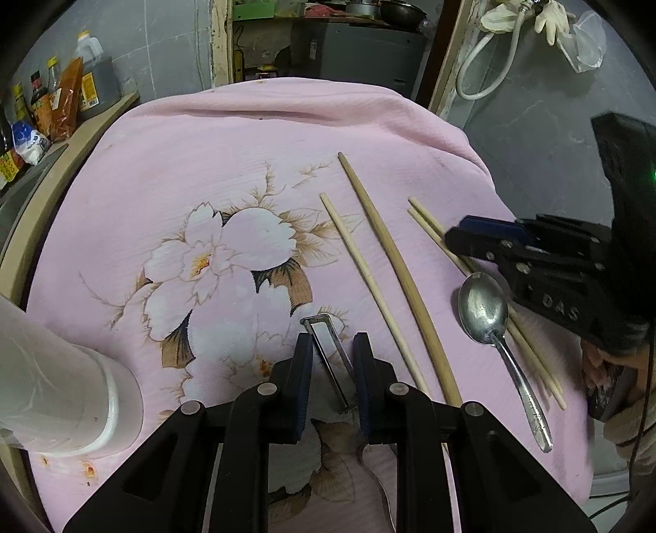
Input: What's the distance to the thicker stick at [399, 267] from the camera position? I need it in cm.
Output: The depth is 14.9 cm.
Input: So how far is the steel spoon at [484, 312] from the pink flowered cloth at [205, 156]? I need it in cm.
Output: Roughly 24.5 cm in a straight line.
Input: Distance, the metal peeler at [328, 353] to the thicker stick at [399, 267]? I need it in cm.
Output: ~6.7 cm
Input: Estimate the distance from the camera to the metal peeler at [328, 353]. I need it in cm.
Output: Its depth is about 12.2 cm.
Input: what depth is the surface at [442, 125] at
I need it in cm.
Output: The depth is 22.5 cm.
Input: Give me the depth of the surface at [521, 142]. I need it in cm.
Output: Looks like 52.4 cm.
